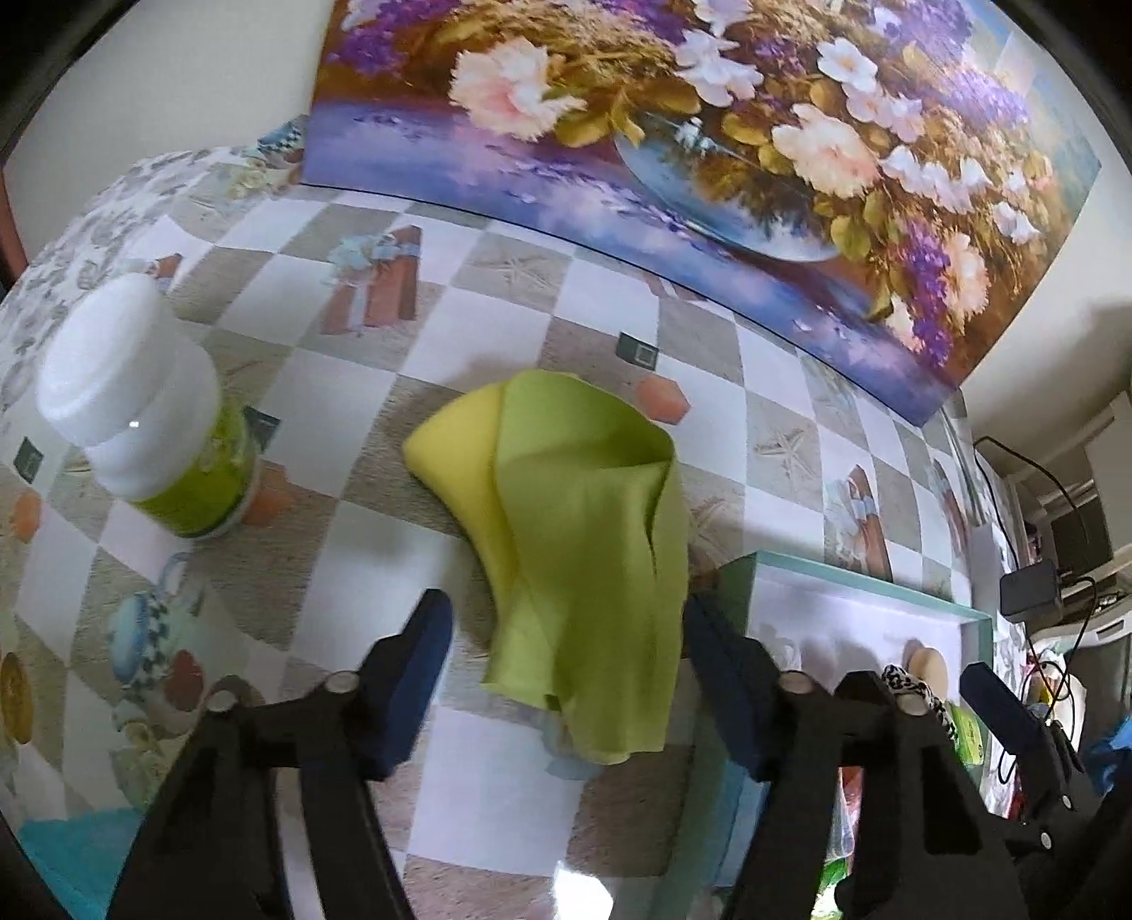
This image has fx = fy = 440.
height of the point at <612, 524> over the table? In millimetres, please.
About 55 mm
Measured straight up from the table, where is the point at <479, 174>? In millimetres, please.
About 29 mm
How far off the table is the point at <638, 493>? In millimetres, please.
About 58 mm
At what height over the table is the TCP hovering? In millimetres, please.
About 40 mm
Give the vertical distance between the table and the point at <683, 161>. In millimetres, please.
About 81 mm
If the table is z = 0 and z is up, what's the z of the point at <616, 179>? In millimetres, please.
About 53 mm
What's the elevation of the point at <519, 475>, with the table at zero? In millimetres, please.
About 37 mm
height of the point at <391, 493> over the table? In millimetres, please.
About 0 mm
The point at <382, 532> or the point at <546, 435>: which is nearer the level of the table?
The point at <382, 532>
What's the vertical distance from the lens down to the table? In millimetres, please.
About 170 mm
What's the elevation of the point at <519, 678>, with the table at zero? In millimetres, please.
About 38 mm
